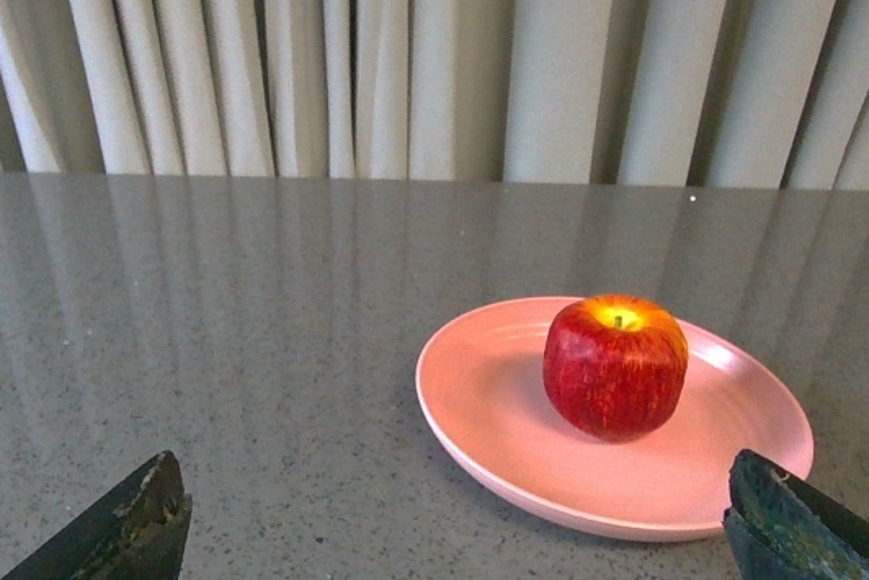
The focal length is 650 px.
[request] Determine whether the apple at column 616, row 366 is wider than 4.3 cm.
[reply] Yep
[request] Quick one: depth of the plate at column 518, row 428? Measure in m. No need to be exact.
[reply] 0.35
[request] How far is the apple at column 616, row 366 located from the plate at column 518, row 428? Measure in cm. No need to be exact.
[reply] 7
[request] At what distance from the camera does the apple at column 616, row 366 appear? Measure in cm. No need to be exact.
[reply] 30
